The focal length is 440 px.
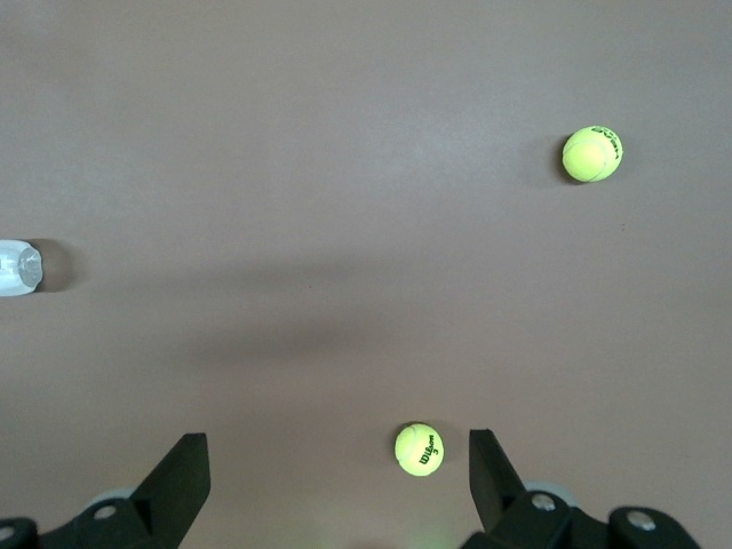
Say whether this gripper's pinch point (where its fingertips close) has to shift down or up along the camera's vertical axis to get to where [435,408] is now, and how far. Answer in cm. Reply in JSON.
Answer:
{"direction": "down", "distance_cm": 13.4}

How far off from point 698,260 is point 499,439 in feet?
1.22

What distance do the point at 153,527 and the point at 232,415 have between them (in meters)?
0.61

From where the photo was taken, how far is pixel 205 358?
64.3 cm

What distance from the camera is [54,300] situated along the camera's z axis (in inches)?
24.92

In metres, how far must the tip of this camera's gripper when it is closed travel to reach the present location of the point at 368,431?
0.52

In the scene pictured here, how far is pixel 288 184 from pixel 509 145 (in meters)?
0.30

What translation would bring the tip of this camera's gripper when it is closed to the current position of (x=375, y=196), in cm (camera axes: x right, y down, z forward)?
(2.0, -16.7, 43.1)

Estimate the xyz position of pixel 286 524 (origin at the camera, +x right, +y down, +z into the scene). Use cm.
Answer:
(-12.9, 39.0, 69.0)

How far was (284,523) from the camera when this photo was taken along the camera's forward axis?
27.14 inches

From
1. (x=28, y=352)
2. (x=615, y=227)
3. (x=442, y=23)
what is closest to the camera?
(x=442, y=23)

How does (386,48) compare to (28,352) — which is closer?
(386,48)

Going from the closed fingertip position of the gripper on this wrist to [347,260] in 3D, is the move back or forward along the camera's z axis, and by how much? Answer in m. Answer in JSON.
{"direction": "forward", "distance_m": 0.447}

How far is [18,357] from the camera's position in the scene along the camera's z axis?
65.0 centimetres

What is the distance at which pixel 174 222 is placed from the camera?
0.61 meters

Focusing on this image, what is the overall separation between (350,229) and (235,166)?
0.18 metres

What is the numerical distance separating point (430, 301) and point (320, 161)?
24.2 centimetres

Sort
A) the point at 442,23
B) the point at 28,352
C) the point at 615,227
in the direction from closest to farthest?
1. the point at 442,23
2. the point at 615,227
3. the point at 28,352

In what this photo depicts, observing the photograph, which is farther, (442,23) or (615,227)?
(615,227)

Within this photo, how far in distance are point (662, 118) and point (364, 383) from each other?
534 millimetres

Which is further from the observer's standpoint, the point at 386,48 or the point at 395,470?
the point at 395,470

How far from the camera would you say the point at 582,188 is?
0.59 m

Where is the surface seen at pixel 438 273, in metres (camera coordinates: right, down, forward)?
(0.096, -0.003, 0.612)

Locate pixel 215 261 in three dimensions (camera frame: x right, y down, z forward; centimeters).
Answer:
(-21.3, -2.1, 61.6)

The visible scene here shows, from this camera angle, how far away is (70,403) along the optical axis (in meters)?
0.66

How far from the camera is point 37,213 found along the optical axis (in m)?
0.61

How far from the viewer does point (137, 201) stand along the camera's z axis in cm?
60.4
